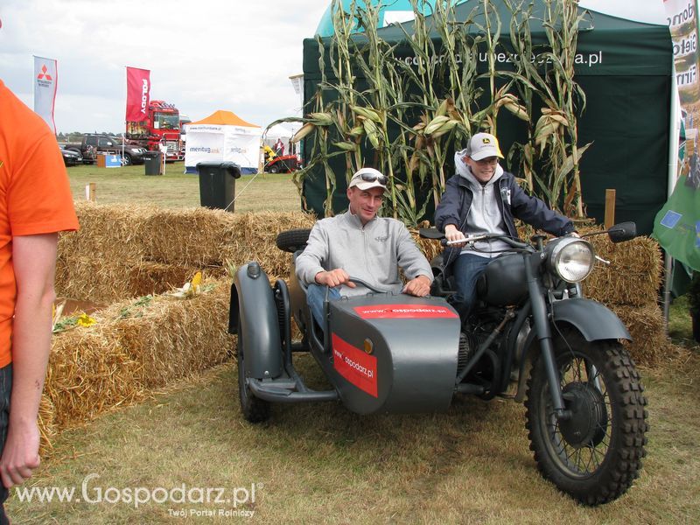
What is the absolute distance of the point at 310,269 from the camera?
11.1 feet

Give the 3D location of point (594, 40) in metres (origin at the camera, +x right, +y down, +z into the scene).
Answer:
(2.09, -1.90, 5.80)

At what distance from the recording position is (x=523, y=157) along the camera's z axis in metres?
5.71

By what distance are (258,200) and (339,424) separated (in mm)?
11589

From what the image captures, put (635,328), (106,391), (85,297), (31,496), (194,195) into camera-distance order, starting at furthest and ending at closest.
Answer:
(194,195) → (85,297) → (635,328) → (106,391) → (31,496)

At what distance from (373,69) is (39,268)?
15.2ft

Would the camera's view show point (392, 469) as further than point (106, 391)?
No

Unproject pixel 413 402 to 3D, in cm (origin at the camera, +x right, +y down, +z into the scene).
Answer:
(26, 57, 279)

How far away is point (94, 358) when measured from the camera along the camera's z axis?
3736 mm

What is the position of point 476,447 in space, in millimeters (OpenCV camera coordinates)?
(633, 927, 3398)

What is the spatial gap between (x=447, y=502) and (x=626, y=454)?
75 centimetres

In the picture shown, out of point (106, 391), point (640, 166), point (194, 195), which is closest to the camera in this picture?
point (106, 391)

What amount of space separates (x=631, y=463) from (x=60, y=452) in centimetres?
255

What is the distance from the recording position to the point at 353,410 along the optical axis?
3.04m

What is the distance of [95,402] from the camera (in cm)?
375

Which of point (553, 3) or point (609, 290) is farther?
point (553, 3)

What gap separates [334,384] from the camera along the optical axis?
10.8ft

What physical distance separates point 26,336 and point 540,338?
206cm

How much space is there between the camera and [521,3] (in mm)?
5480

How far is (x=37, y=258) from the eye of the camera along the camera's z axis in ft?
4.48

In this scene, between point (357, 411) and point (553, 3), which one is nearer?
point (357, 411)

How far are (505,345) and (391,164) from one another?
9.15ft

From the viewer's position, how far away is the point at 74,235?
7359mm
